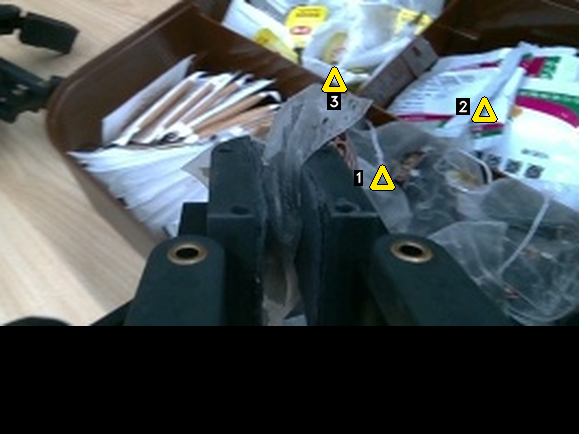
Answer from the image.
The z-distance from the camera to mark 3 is 0.269 metres.
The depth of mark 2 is 0.251 metres.
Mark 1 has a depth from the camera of 0.222 metres.
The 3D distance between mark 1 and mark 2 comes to 0.071 metres.
